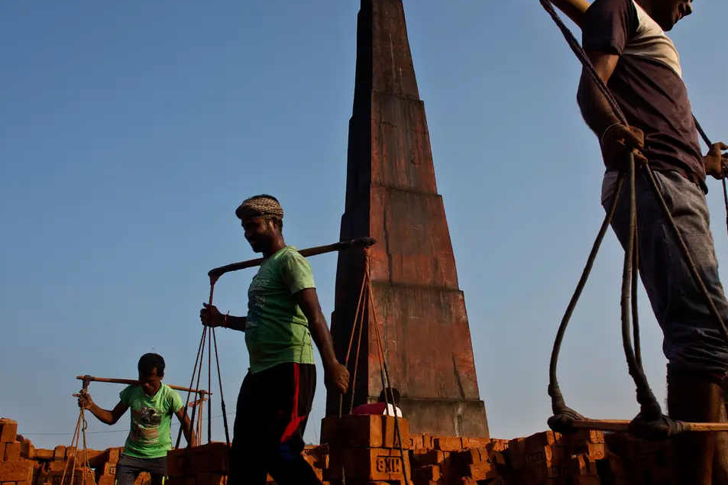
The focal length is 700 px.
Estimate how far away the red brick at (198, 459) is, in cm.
427.3
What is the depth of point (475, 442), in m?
7.57
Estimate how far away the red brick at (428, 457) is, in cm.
660.5
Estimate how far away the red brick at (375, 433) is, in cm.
385.9
